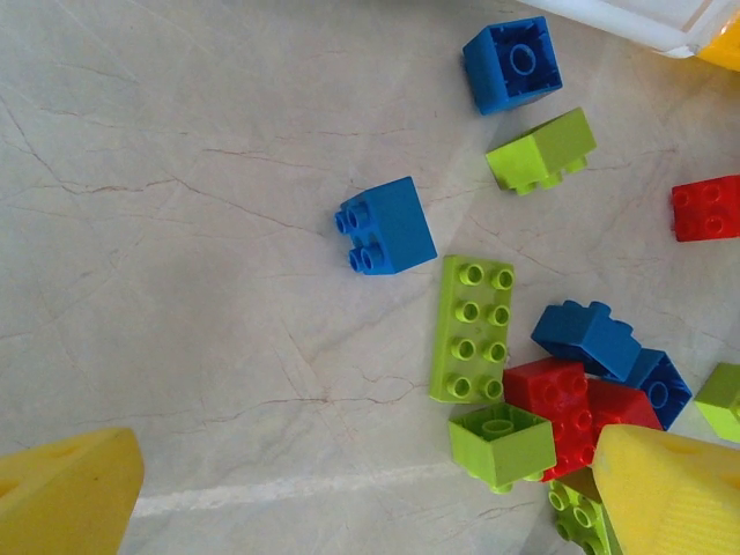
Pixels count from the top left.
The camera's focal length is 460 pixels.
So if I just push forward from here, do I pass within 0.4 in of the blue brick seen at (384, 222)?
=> No.
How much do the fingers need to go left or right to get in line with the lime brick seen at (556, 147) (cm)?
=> Right: 8.0 cm.
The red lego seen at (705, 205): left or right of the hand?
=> Right.
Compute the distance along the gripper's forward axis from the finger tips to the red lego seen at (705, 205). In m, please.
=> Approx. 0.162 m.
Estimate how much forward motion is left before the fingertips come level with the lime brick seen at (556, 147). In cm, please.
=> Approx. 12.4 cm.
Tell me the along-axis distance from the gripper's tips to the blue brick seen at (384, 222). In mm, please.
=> Approx. 85 mm.
